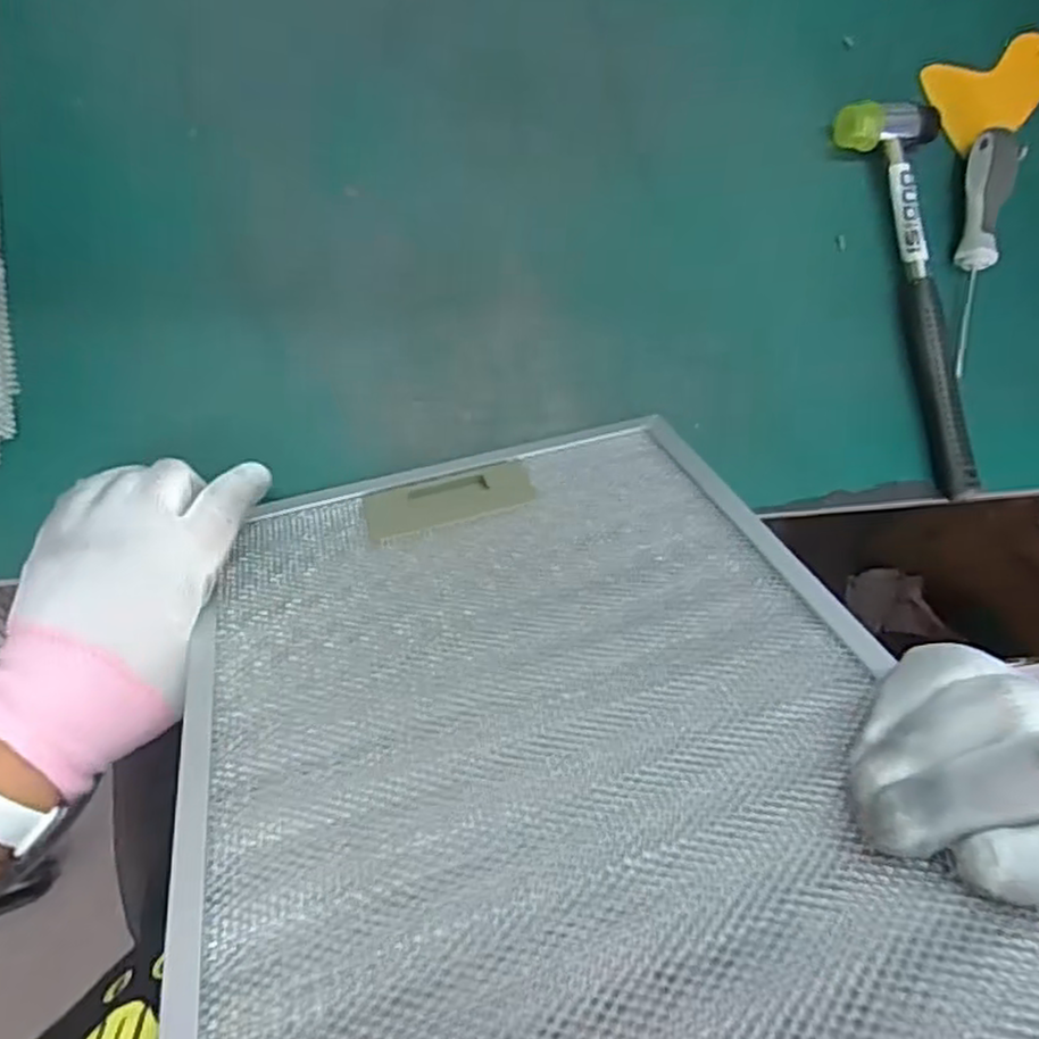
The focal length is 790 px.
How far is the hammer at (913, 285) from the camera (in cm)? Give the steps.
Edge pixels: (901, 102), (946, 498)
Physical size across the view: about 24.0 cm
Size in pixels = sqrt((946 - 901)^2 + (498 - 102)^2) = 399 px
Distance = focal length * physical size / size in pixels = 790 * 24.0 / 399 = 47.5 cm
